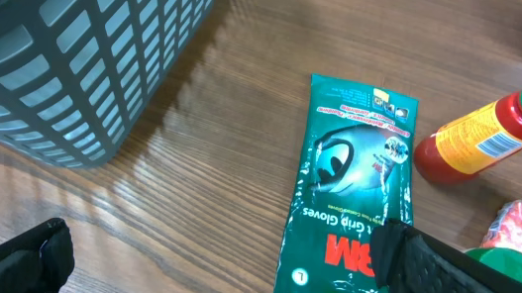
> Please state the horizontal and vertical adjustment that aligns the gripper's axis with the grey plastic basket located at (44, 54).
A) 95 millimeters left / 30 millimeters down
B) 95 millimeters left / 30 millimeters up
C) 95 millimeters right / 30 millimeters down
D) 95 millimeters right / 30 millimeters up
B) 95 millimeters left / 30 millimeters up
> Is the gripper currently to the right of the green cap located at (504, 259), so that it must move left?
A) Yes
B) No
B) No
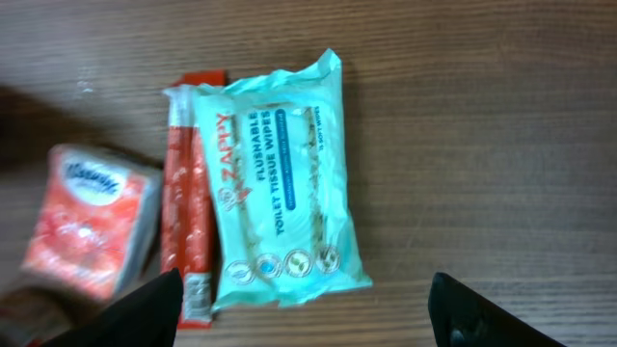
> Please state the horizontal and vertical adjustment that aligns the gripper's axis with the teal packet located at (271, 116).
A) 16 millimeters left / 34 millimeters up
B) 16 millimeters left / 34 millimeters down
A) 16 millimeters left / 34 millimeters up
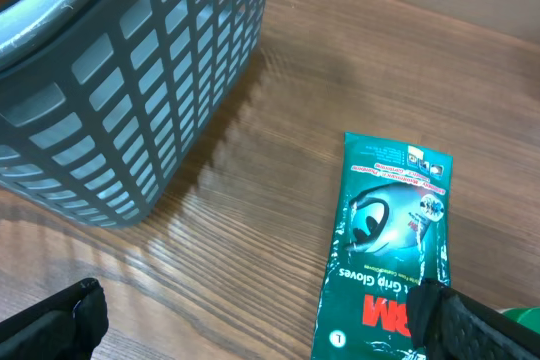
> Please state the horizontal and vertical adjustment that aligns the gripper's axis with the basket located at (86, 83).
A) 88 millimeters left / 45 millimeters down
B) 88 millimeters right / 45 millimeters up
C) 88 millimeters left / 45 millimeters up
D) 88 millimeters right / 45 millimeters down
C) 88 millimeters left / 45 millimeters up
